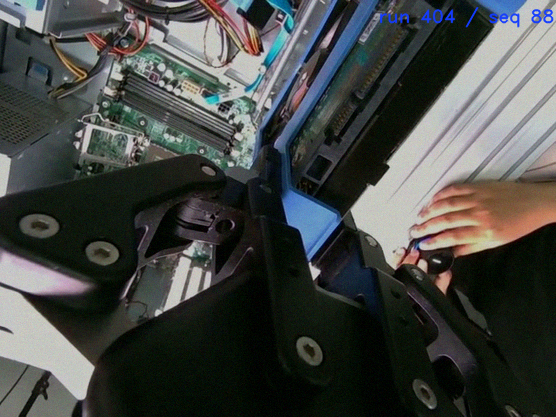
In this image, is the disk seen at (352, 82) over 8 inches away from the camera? No
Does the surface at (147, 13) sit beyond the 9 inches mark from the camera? Yes
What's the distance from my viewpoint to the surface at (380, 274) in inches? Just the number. 4
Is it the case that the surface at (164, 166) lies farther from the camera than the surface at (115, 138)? No
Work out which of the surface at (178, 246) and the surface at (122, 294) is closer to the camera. surface at (122, 294)
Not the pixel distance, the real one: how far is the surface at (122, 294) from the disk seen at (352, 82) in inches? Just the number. 4
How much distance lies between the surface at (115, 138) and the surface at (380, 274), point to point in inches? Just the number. 15
